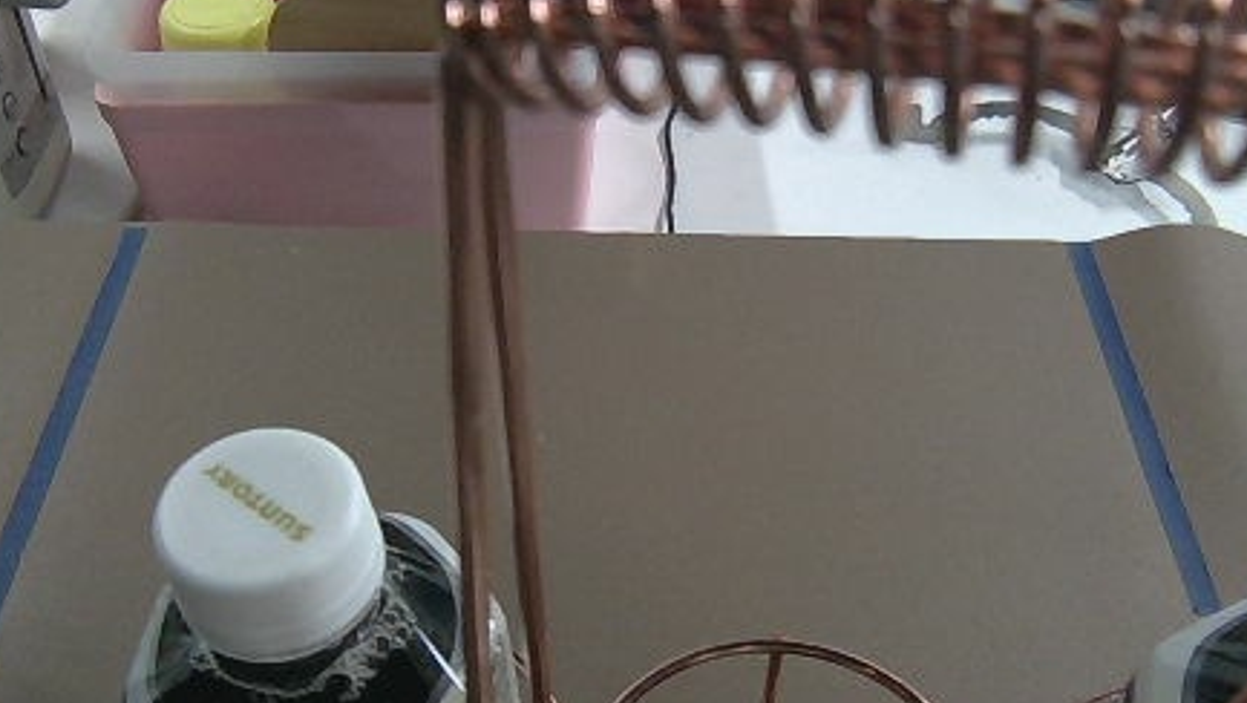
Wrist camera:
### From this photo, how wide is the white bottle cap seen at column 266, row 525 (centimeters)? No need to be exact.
3 centimeters

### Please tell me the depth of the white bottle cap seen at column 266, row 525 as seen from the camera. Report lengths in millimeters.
187 millimeters

